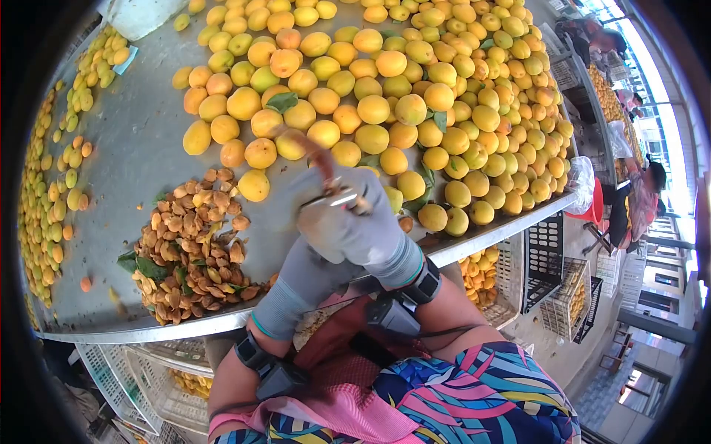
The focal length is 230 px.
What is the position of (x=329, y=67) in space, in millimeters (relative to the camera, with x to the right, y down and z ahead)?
(-54, -245, 277)

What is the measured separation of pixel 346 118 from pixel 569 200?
594mm

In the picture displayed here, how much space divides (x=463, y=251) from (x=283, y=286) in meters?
0.265

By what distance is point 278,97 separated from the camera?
0.832 ft

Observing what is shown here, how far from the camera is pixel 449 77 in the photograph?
287 mm

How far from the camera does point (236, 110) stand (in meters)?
0.242

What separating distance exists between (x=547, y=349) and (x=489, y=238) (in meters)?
1.806

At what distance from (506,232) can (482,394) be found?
0.948 ft

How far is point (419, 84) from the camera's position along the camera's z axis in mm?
318

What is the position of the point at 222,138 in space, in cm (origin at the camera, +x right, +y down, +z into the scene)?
(-19.6, -12.6, 25.0)

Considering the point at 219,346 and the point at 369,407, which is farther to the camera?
the point at 219,346

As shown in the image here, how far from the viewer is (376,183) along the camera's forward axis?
165mm

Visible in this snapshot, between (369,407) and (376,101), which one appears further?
(376,101)

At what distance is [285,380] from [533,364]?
0.272 m

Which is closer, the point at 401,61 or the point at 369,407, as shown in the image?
the point at 369,407

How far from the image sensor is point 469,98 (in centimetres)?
34.0

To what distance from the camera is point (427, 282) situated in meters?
0.227

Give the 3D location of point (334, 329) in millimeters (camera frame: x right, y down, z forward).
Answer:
(-63, 201, 426)

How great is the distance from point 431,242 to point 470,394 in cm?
24.4

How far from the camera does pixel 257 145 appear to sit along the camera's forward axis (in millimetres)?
250

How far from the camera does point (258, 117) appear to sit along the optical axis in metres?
0.251
